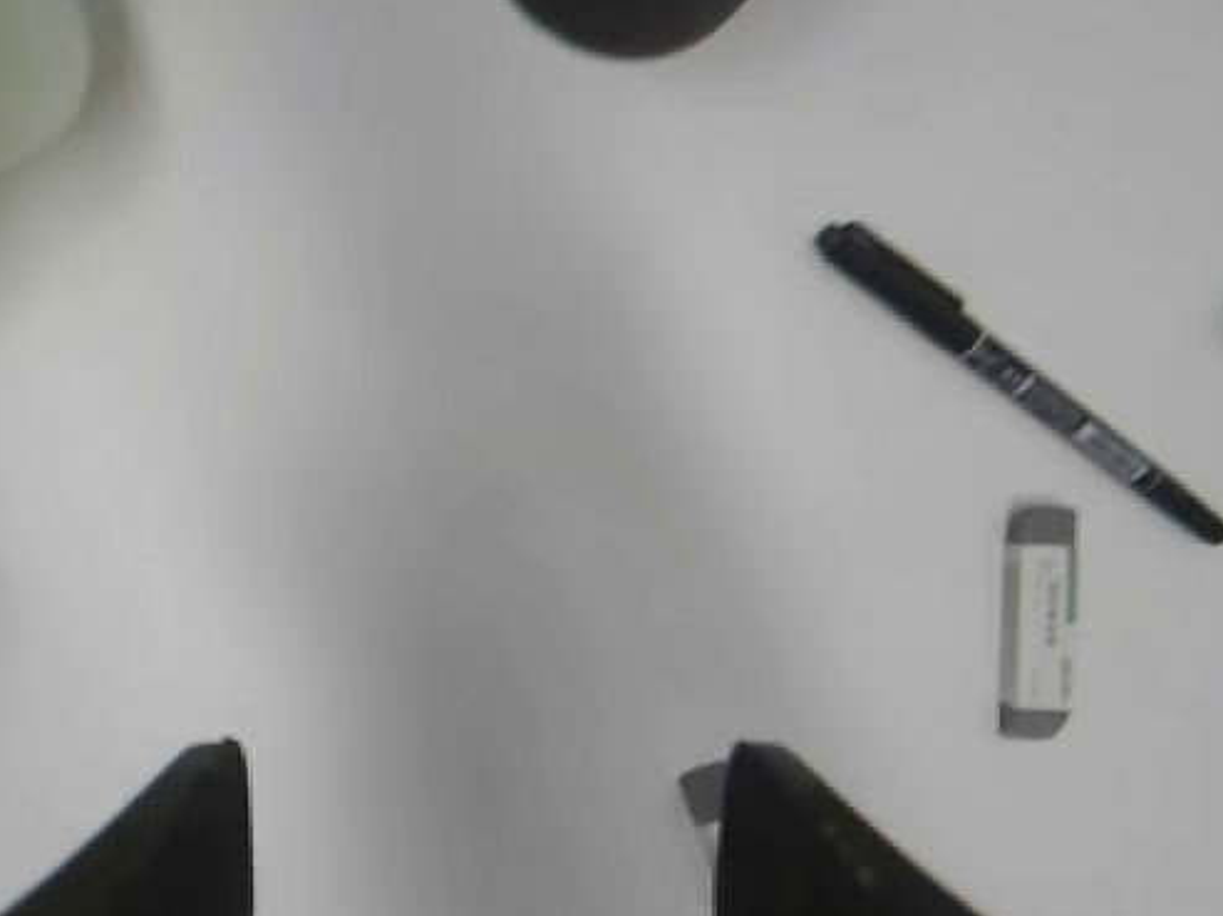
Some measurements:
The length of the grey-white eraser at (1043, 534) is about 6.4 centimetres.
